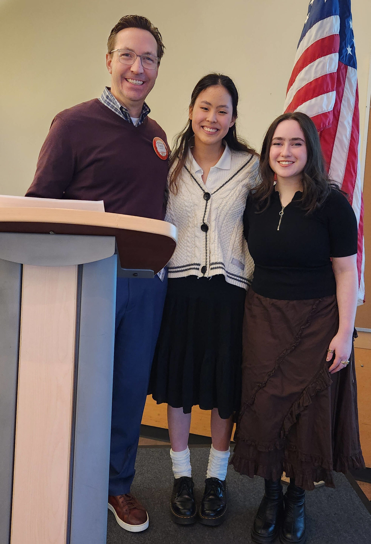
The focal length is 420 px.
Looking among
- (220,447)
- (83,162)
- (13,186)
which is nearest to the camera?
(83,162)

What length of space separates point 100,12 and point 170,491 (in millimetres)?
3303

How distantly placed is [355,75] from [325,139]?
0.34 metres

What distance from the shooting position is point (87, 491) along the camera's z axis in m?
0.71

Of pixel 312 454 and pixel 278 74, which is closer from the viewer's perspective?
pixel 312 454

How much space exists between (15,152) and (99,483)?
3448mm

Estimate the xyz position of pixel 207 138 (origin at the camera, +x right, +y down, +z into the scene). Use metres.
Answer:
(0.08, -0.50, 1.56)

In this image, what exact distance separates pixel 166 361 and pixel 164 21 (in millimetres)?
2528

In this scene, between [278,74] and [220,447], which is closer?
[220,447]

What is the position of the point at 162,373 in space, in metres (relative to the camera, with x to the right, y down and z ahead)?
(-0.09, 0.39, 1.60)

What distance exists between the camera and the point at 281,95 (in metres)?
2.71

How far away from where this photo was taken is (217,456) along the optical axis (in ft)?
5.39

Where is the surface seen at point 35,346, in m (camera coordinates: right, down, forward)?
(-0.25, 0.12, 0.69)

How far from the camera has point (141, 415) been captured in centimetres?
155

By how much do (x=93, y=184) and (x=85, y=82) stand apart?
7.56 feet

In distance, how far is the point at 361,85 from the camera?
7.82ft

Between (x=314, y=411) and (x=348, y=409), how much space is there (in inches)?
4.9

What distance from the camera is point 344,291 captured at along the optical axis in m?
1.44

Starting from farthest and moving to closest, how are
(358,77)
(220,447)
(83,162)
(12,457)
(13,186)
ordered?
(13,186) > (358,77) > (220,447) > (83,162) > (12,457)

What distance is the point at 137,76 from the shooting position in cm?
144

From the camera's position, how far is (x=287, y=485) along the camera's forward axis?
197 centimetres

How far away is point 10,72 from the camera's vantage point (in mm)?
3527
